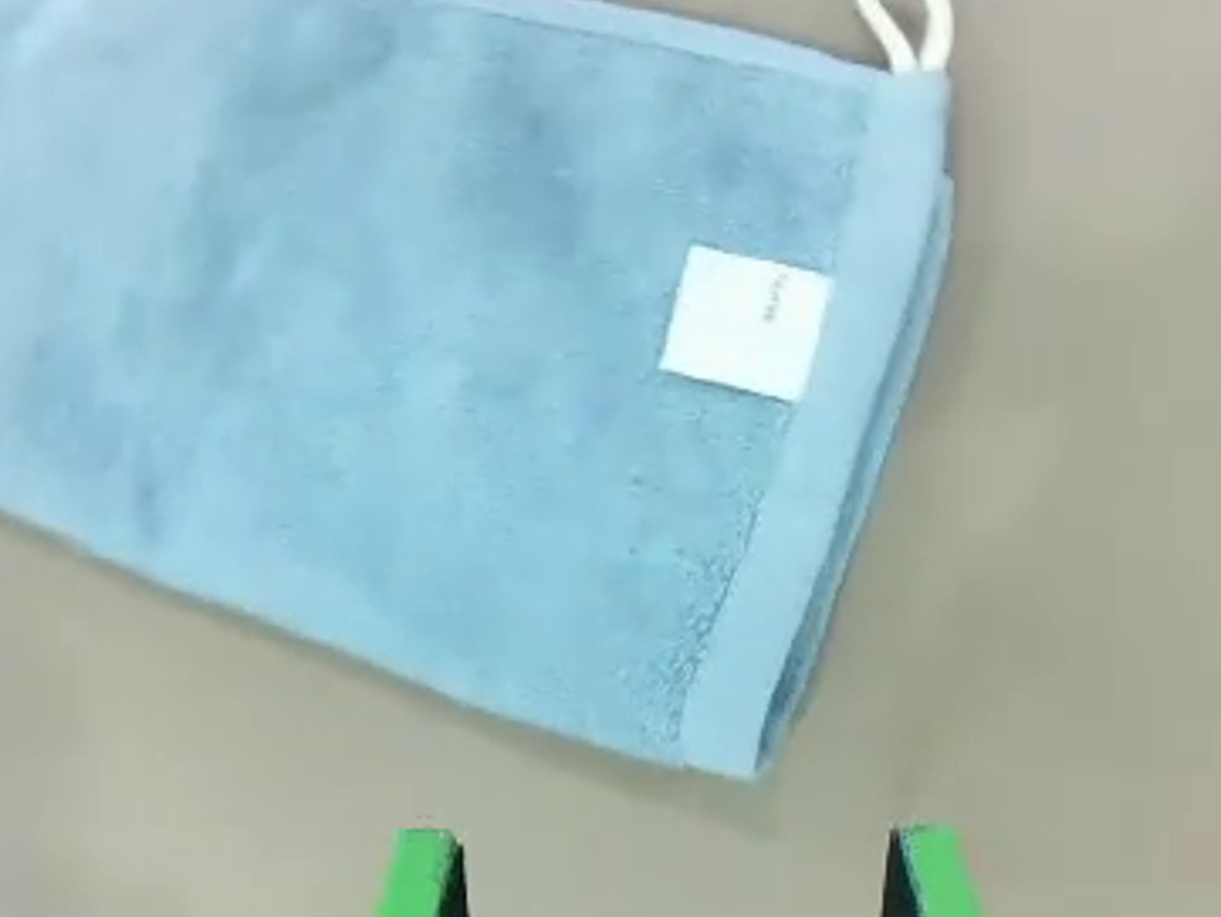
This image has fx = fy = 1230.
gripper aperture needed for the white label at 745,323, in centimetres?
roughly 3.5cm
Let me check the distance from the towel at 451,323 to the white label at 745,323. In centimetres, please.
roughly 7.5cm
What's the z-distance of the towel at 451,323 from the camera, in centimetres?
roughly 30.6cm
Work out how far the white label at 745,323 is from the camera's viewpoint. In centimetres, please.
roughly 29.2cm
